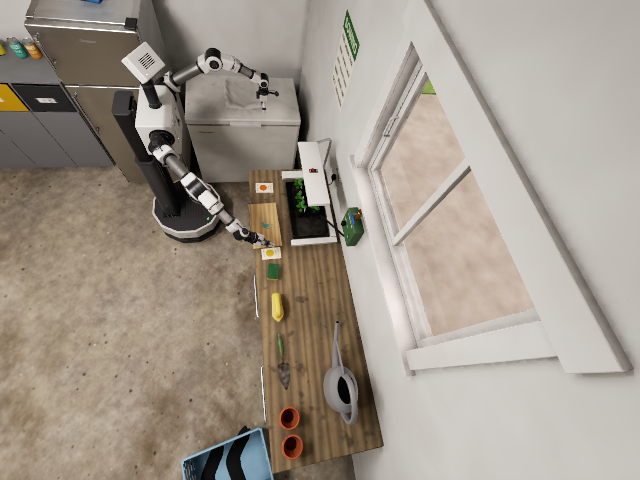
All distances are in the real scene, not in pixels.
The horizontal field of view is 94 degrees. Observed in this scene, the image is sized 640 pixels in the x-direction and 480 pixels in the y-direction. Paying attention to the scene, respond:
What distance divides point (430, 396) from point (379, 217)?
76.6 centimetres

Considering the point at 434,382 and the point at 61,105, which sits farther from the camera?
the point at 61,105

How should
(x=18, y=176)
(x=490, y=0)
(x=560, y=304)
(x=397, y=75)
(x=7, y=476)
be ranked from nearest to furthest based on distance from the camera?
1. (x=560, y=304)
2. (x=490, y=0)
3. (x=397, y=75)
4. (x=7, y=476)
5. (x=18, y=176)

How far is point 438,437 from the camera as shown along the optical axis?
1.01 metres

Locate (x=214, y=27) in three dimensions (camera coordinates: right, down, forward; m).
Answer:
(-0.827, -1.665, 2.322)

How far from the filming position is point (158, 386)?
7.199 ft

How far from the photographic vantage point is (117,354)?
2.24 meters

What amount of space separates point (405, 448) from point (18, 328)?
9.120 feet

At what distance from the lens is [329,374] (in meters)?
1.49

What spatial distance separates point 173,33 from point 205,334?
238.9cm

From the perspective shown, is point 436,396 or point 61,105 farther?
point 61,105

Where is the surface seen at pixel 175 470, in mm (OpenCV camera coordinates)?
(-977, 1559, 2005)

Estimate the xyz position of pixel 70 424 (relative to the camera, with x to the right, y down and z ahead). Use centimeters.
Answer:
(-169.7, 125.5, 201.6)

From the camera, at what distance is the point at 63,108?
2.29m

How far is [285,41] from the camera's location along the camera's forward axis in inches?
98.64

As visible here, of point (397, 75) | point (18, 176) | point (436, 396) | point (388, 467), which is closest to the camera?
point (436, 396)

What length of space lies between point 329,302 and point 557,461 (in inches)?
48.89

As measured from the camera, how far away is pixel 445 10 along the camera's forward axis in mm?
822

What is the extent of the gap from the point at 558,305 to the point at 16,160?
3.90 m

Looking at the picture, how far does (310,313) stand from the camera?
171.8 centimetres

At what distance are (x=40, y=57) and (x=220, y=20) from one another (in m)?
1.34

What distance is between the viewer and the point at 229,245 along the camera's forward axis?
2.77m
